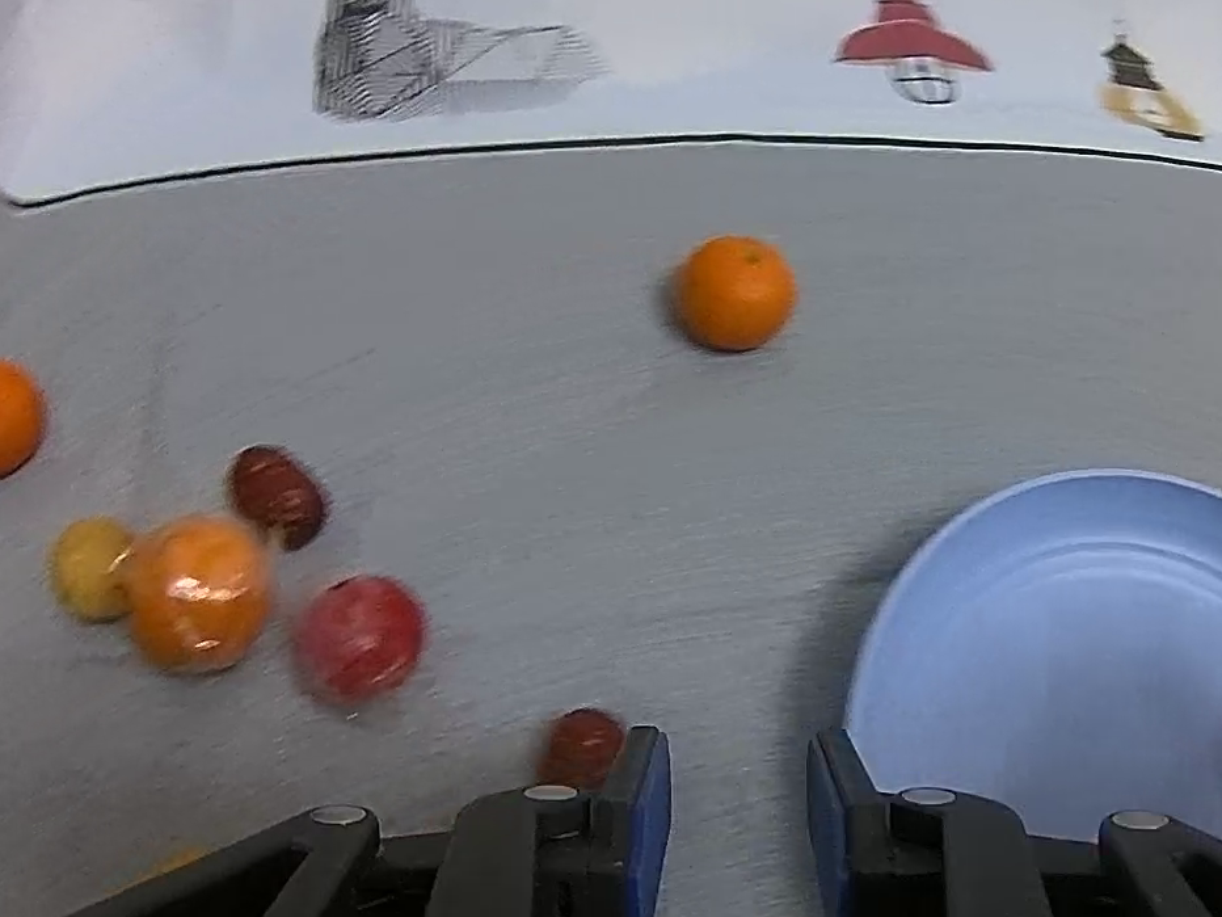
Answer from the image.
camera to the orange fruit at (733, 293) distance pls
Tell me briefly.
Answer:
30.7 cm from the camera.
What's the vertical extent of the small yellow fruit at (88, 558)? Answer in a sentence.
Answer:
I'd say 2.6 cm.
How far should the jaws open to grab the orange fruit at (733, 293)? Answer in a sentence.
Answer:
I'd estimate 3.9 cm.
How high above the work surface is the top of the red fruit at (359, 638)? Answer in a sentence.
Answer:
It reaches 2.6 cm.
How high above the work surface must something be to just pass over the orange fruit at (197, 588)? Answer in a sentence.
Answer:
It reaches 3.7 cm.
